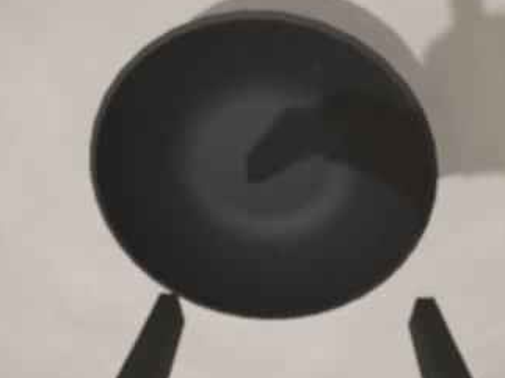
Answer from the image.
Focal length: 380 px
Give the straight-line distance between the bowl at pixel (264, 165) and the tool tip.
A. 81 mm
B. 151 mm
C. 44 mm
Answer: A
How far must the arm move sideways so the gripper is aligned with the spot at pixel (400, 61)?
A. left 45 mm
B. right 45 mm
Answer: B
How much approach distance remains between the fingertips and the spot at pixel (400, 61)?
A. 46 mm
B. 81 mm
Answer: B
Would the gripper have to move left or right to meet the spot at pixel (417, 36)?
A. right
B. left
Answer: A
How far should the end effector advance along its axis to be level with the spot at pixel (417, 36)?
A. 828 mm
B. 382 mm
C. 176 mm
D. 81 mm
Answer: D
